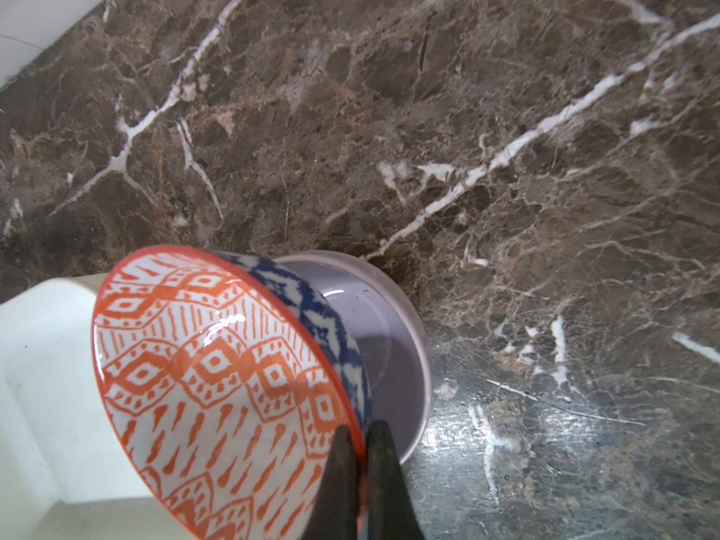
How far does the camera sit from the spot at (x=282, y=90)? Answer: Around 18.9 cm.
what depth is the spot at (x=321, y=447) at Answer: Around 12.9 cm.
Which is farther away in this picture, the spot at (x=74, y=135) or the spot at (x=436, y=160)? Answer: The spot at (x=74, y=135).
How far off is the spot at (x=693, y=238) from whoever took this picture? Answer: Around 14.6 cm.
